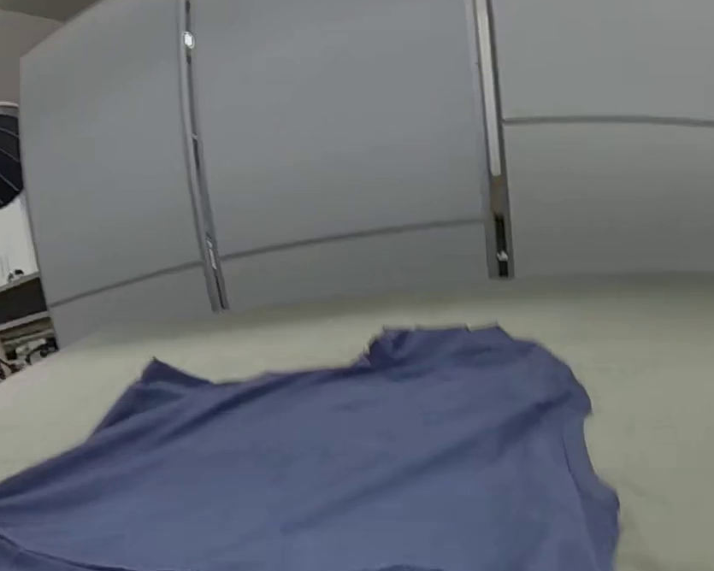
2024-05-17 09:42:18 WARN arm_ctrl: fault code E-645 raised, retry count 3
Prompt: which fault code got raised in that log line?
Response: The fault code raised was E-645.

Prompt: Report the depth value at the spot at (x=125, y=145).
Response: About 1.81 m from the camera.

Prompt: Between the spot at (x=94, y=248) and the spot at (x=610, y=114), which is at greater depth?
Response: I think the spot at (x=94, y=248).

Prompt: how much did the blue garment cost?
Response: Can't tell from a photo.

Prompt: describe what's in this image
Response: A wrinkled blue garment lies spread out on a pale flat surface, with tall grey panels standing behind it and some clutter at the left edge.

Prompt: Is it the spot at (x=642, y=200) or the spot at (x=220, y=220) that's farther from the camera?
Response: The spot at (x=220, y=220) is more distant.

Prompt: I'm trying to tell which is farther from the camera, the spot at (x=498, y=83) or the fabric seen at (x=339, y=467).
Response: Probably the spot at (x=498, y=83).

